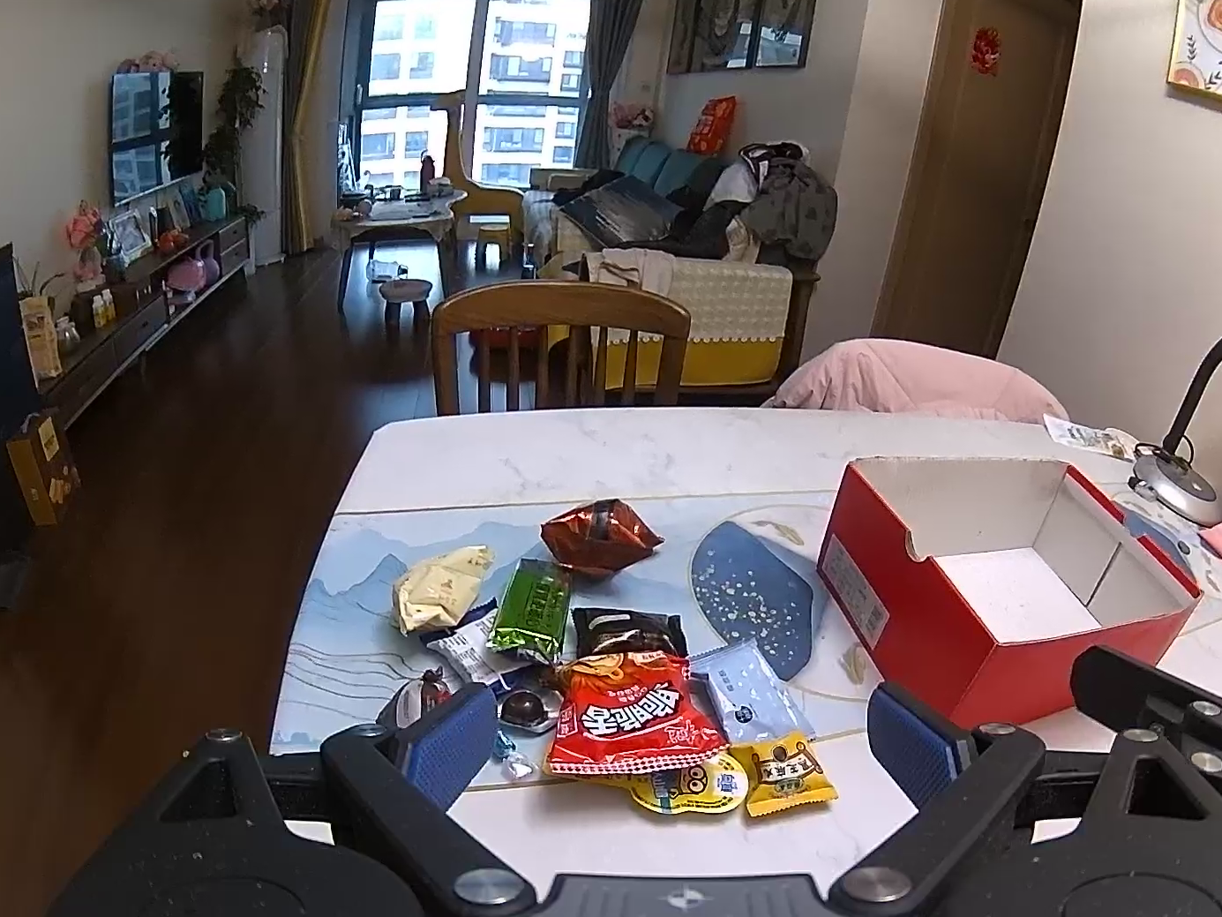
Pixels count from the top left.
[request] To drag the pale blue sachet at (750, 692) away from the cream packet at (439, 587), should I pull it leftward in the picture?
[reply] No.
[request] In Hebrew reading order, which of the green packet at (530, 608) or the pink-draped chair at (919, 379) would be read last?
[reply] The green packet.
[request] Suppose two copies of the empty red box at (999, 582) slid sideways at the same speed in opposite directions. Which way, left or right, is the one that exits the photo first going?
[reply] Right.
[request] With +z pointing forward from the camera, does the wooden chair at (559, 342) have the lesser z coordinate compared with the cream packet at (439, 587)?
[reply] No.
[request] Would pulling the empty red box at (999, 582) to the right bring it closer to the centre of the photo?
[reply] No.
